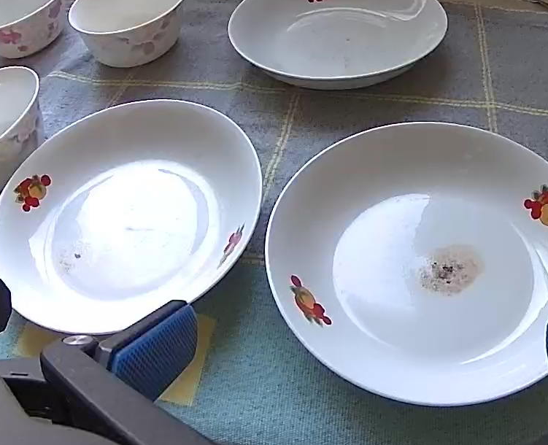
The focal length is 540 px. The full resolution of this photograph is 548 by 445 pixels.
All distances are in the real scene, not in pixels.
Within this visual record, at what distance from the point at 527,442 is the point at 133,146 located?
1.015ft

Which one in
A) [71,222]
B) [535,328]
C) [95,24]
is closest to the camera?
[535,328]

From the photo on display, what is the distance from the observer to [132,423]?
7.0 cm

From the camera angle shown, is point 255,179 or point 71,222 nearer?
point 255,179

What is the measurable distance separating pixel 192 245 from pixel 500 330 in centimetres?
18.2

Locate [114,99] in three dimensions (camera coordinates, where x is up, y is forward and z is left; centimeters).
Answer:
(10.0, 43.8, 13.7)

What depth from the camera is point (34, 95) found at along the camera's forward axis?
1.175ft

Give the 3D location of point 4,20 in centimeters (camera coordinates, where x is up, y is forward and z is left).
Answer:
(21.0, 51.3, 30.4)

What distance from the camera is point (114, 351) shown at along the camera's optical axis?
4.11 inches

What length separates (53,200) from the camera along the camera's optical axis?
358 millimetres

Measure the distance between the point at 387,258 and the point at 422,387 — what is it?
0.086 metres

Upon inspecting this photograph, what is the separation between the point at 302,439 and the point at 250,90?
0.889ft

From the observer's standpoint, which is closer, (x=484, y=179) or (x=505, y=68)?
(x=484, y=179)

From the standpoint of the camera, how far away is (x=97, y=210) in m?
0.351

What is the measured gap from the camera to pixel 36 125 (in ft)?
1.209

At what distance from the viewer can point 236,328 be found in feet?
0.955

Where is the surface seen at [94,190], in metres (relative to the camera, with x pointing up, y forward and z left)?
(0.021, 0.363, 0.125)

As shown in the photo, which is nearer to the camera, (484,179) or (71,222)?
(484,179)

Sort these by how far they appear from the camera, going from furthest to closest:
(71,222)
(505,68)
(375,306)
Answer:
1. (505,68)
2. (71,222)
3. (375,306)

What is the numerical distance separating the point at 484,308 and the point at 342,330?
77 mm

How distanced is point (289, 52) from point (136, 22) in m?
0.162

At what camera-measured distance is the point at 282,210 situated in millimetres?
300

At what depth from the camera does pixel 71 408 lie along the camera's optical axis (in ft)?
0.272
